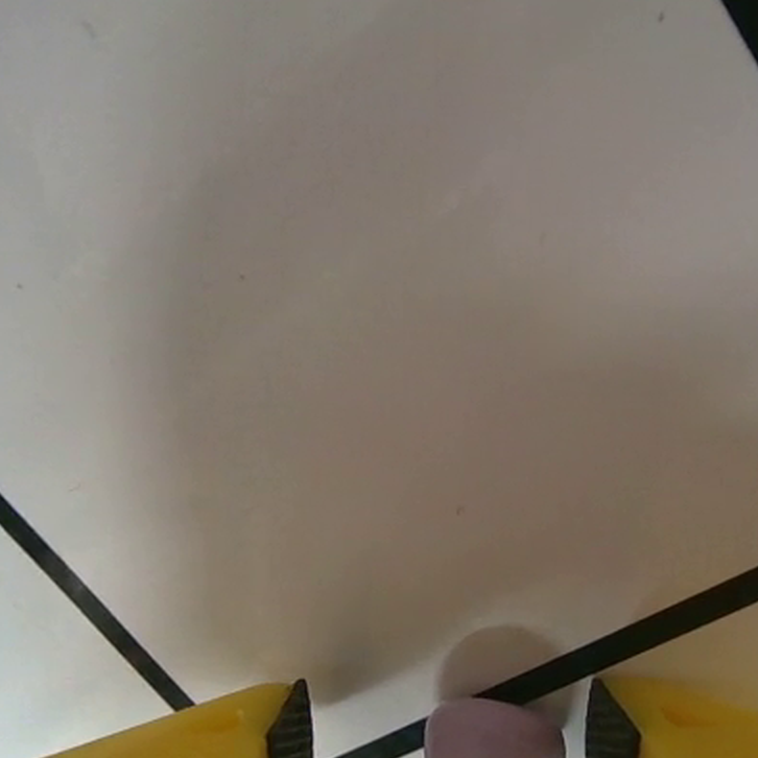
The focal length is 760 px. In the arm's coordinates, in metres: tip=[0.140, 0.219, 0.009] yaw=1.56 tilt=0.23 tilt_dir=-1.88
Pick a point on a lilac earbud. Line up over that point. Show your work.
Lilac earbud: at (492, 755)
Spot straight below the gripper: (449, 719)
Gap right in the image ≈ 0.006 m
Gap up in the image ≈ 0.000 m
Image right, in the arm's axes = (cos(yaw), sin(yaw)) = (cos(1.56), sin(1.56)) = (0.011, 1.000)
Image up, in the arm's axes = (-sin(yaw), cos(yaw)) = (-1.000, 0.011)
Move = gap right · image right + gap up · image up = 0.006 · (0.011, 1.000) + 0.000 · (-1.000, 0.011) = (0.000, 0.006) m
Target = tip + move = (0.140, 0.219) + (0.000, 0.006) = (0.140, 0.225) m
Length of the move = √(0.000² + 0.006²) = 0.006 m
Already lined up (within 0.02 m)? 0.006 < 0.02, so yes
